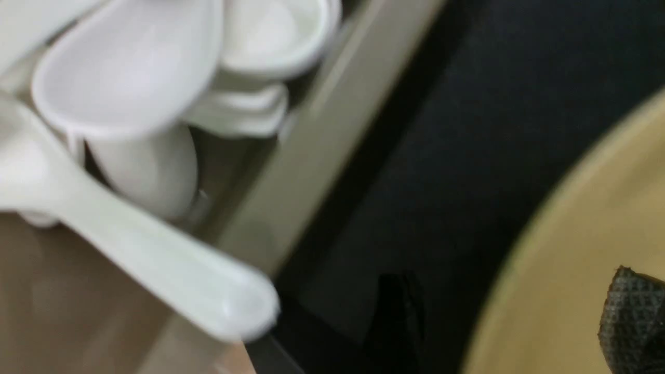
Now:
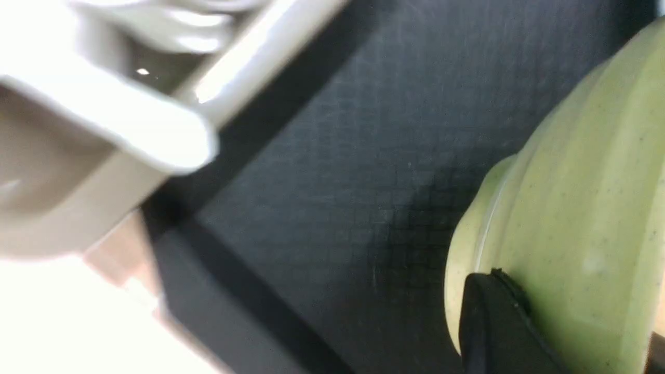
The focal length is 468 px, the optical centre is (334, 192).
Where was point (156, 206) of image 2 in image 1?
hidden
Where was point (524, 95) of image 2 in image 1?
out of view
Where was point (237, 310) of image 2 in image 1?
out of view
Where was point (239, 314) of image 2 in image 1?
out of view
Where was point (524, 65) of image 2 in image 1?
out of view
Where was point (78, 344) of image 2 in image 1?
out of view
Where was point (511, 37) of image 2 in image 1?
out of view
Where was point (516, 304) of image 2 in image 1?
on the gripper
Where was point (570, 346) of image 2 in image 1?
on the gripper
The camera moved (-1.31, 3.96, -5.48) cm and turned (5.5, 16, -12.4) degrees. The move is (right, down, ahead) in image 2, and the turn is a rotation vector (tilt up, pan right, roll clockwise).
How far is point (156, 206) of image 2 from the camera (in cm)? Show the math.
Same point in image 1: hidden, so can't triangulate
Estimated depth ≈ 22.7 cm
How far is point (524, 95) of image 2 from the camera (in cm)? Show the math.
Same point in image 1: out of view, so can't triangulate
Estimated depth ≈ 27.3 cm
